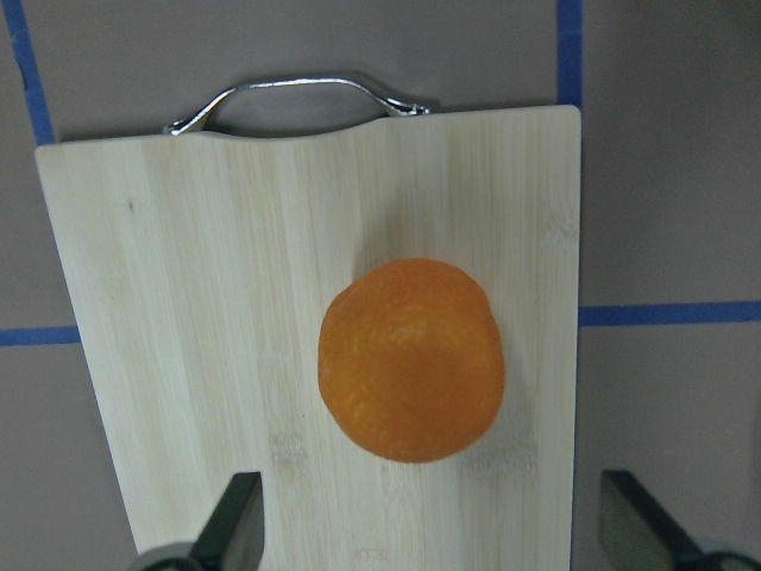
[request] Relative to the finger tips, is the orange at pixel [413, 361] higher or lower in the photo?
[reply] higher
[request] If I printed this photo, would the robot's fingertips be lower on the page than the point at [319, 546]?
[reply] no
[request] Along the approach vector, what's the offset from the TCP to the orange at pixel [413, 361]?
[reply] 26 mm
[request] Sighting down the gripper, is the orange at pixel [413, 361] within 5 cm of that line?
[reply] yes
